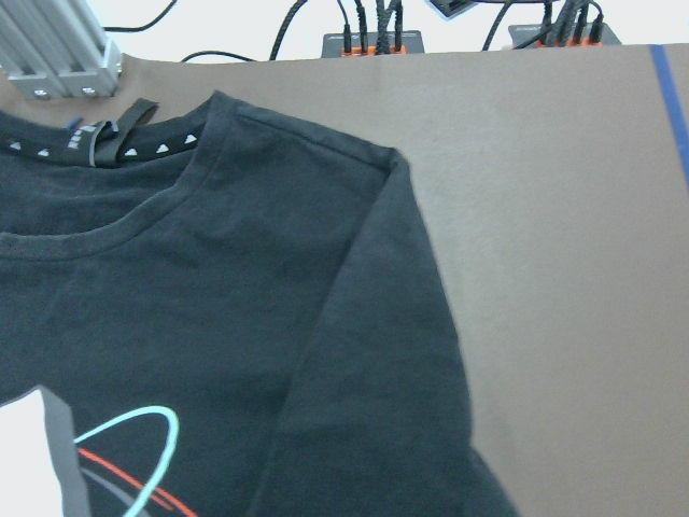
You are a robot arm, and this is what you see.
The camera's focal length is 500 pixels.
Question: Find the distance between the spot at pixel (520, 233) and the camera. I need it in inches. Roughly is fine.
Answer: It's roughly 12 in from the lens.

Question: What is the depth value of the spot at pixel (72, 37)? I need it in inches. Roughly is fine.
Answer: About 12 in from the camera.

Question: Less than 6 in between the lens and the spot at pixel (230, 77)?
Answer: no

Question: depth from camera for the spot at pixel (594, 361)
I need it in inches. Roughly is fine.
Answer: Around 11 in.

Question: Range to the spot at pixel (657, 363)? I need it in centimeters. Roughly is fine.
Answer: I'd estimate 27 cm.

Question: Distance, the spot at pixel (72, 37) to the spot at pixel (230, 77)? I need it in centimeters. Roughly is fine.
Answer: Straight line: 10 cm.

